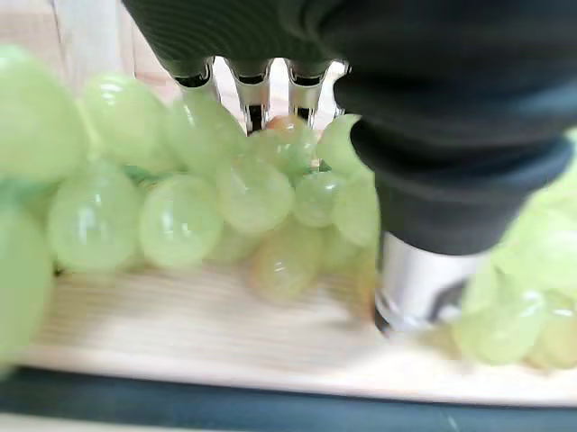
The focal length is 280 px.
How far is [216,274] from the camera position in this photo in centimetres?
10.2

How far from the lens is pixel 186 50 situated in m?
0.079

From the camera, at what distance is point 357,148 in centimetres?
6.4

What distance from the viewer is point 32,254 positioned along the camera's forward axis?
0.081m

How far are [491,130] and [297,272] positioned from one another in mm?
70

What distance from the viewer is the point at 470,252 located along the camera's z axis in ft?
0.205

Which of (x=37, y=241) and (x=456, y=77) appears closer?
(x=456, y=77)

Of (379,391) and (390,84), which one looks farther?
(379,391)

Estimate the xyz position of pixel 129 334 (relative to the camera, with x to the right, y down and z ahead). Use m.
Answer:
(-0.052, 0.032, 0.089)

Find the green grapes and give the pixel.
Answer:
(224, 206)

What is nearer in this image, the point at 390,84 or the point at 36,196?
the point at 390,84

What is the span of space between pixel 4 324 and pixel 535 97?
4.82 inches

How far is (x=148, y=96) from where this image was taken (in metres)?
0.105

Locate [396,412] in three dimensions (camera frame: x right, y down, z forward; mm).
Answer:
(31, 56, 88)

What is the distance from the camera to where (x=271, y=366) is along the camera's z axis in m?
0.084

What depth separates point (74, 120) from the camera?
85 millimetres

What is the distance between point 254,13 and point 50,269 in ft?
0.308

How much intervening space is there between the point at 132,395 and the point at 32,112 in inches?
3.21
